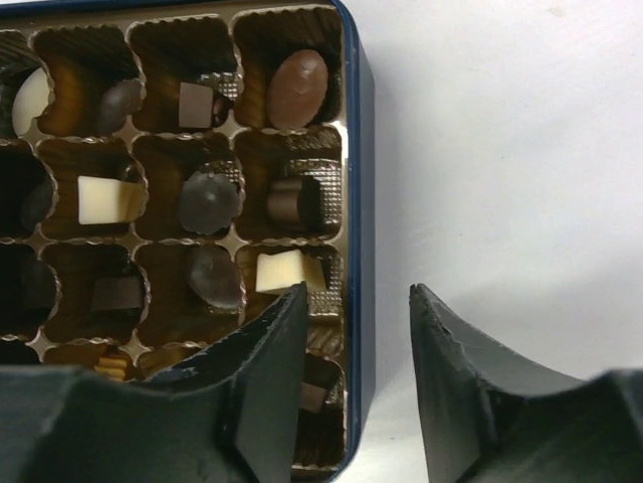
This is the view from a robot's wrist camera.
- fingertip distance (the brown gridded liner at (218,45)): 11.6 centimetres.
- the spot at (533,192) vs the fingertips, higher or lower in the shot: Higher.
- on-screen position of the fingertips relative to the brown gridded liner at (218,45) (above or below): Below.
